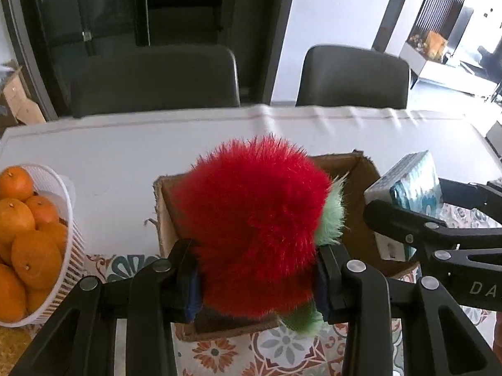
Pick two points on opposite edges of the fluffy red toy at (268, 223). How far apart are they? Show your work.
Physical size ≈ 4.6 cm
Edges: (197, 243), (322, 209)
Size in pixels = √((322 - 197)² + (243 - 209)²) = 130 px
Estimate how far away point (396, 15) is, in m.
2.350
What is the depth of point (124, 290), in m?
0.067
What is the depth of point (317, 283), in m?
0.078
